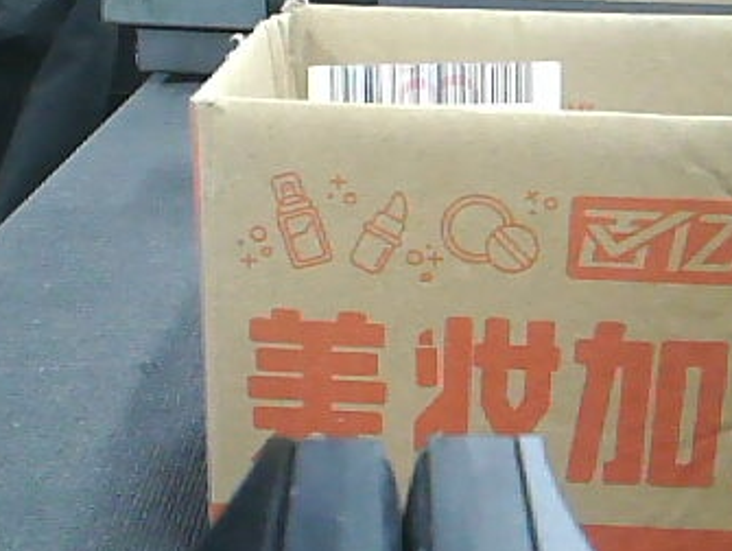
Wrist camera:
How much more distant than the point at (660, 469) is the point at (114, 210)? Use a full sentence.
From the viewpoint, the point at (114, 210) is farther than the point at (660, 469) by approximately 33.0 cm.
What's the range from the camera to the printed carton at pixel (584, 359)? Use a full sentence.
The printed carton at pixel (584, 359) has a depth from the camera of 28.9 cm.
distance from camera to the point at (25, 189)? Use a full sentence.
From where the picture was taken, the point at (25, 189) is about 101.5 cm away.
Camera-to-point at (427, 248) range? Use a full sentence.
The image puts the point at (427, 248) at a depth of 27.9 cm.
